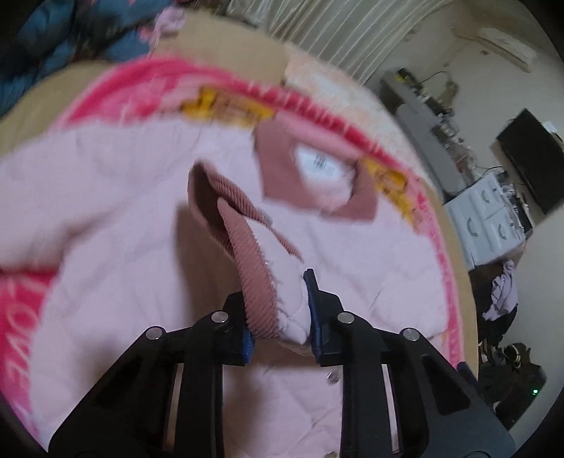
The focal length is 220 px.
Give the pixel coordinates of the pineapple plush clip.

Not in this picture

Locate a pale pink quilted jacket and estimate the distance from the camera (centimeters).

[123, 211], 15.8 centimetres

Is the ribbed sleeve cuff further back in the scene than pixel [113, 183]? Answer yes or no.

No

